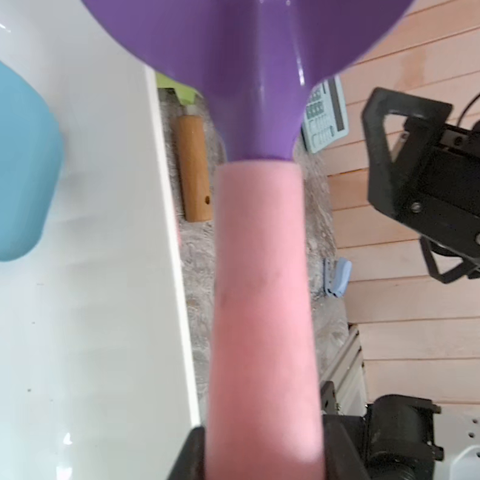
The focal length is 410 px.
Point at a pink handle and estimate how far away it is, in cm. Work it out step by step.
Pixel: (263, 430)
Edge pixels: (211, 364), (316, 364)
Size in the image = 316 - 211 = 105 px
True size ~ 1.9 cm
Depth = focal length * true size / size in the image = 410 * 1.9 / 105 = 7.4 cm
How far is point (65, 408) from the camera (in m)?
0.21
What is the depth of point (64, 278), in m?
0.21
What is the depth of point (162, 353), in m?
0.20
